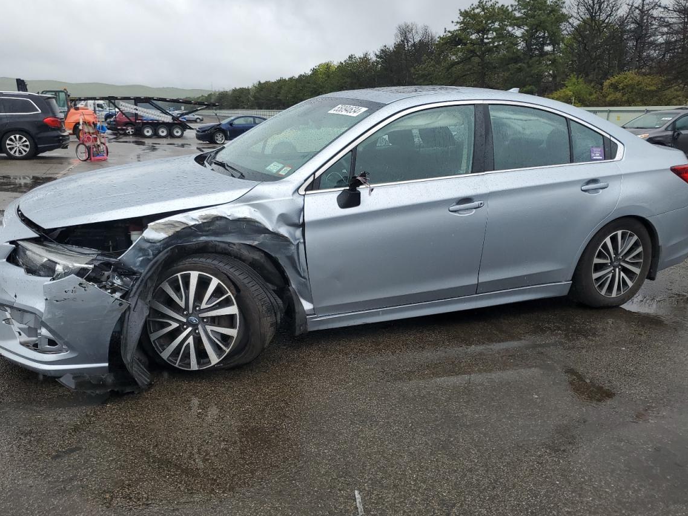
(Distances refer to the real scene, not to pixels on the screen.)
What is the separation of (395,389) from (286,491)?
108cm

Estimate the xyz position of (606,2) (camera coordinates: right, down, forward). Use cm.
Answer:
(2447, -2380, 6005)

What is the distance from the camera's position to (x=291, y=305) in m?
3.72

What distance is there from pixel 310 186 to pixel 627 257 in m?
2.50

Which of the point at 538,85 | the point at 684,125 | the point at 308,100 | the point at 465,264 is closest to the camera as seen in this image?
the point at 465,264

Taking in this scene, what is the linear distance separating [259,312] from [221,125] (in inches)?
1094

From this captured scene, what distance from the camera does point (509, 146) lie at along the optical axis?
4.30 meters

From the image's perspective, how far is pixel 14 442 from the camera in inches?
113

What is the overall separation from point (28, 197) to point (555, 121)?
3516mm

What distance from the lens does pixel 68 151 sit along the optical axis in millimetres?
19918

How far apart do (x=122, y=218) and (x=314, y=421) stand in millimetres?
1448

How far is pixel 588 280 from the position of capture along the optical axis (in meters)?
4.61

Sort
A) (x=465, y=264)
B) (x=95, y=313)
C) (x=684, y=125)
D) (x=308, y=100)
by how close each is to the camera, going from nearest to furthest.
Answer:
(x=95, y=313) → (x=465, y=264) → (x=308, y=100) → (x=684, y=125)

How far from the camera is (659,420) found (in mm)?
3252

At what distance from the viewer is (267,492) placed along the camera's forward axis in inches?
101

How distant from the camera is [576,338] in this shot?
14.2 ft

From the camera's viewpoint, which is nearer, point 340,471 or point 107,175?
point 340,471

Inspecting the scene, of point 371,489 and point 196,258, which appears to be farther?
point 196,258

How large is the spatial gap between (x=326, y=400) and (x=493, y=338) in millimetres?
1442

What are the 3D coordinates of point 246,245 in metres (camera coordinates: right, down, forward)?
(-0.54, -0.07, 3.55)

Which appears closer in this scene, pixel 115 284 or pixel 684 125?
pixel 115 284

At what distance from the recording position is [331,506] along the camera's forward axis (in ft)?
8.17

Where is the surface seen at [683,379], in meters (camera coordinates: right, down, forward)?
(1.97, 0.70, 3.75)
